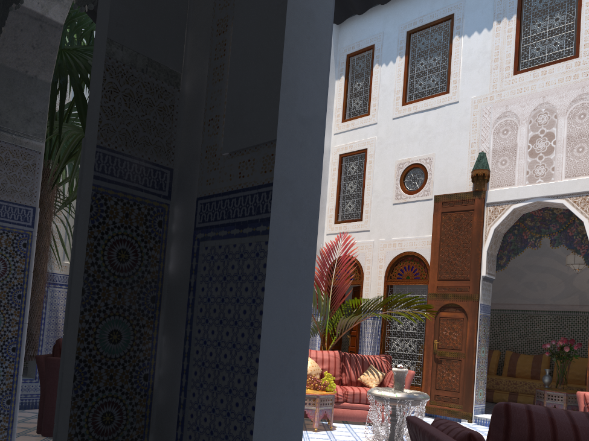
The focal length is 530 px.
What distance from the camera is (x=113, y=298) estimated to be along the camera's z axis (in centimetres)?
146

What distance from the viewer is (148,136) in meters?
1.61

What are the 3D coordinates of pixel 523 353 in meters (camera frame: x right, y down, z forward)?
(3.28, 1.90, 7.39)

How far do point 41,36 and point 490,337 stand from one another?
23.4ft

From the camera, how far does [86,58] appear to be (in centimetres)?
300

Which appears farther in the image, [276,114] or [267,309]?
[276,114]

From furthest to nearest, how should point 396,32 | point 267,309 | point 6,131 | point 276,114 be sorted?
point 396,32
point 6,131
point 276,114
point 267,309

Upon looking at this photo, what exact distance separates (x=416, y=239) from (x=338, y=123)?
7.15ft

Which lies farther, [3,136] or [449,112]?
[449,112]

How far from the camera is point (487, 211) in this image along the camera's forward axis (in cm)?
583

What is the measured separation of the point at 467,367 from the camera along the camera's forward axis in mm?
5489

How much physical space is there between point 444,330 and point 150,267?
4813mm

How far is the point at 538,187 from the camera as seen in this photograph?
5505 millimetres

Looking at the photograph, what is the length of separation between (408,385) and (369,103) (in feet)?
12.9

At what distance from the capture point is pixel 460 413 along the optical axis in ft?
17.8

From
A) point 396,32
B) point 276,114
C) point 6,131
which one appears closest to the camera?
point 276,114

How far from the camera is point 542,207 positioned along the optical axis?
568 cm

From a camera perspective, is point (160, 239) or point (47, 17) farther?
point (47, 17)

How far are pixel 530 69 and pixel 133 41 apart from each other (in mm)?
5310

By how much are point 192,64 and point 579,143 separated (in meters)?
4.78

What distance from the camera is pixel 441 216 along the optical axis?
20.0 ft

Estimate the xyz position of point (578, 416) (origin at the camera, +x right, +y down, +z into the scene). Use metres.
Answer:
(0.82, 0.56, 1.46)

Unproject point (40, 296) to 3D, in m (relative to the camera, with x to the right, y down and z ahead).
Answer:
(-1.64, 0.49, 3.37)
